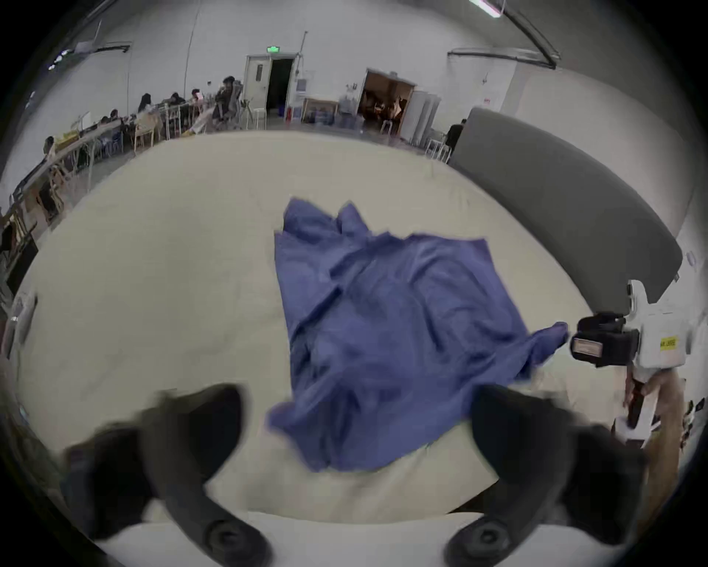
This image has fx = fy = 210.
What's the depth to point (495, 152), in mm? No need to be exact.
approx. 888 mm
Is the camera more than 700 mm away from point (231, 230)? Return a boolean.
false
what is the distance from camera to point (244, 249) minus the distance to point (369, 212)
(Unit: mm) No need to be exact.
approx. -224 mm
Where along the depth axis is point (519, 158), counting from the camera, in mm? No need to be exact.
approx. 741 mm
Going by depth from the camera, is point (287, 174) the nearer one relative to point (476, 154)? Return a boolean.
true
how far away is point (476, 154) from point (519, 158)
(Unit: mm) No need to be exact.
approx. 337 mm
